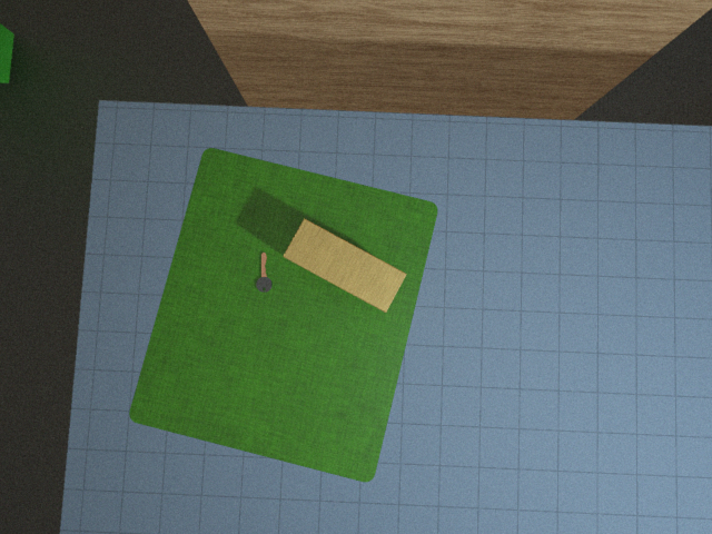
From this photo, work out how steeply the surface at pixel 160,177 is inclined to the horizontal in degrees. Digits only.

0

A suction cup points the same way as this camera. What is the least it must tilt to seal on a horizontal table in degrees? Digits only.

4

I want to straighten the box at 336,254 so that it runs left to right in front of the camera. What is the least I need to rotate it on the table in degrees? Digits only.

29

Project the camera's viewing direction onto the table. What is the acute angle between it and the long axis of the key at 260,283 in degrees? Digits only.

9

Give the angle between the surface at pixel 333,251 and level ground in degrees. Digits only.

0

